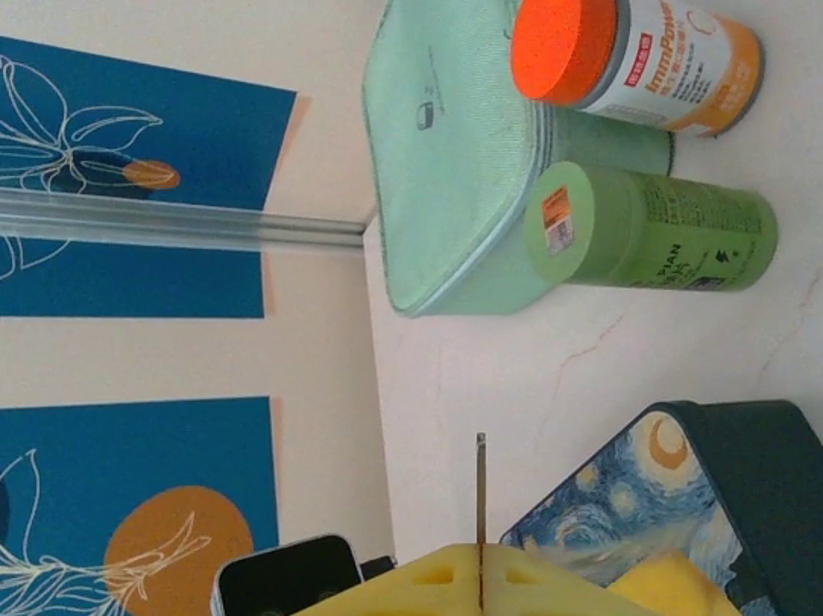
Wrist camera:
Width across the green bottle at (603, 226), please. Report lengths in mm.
That'd be about 46 millimeters.

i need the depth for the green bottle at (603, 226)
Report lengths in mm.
Close to 226 millimeters.

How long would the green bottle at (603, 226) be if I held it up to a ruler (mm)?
It comes to about 115 millimeters.

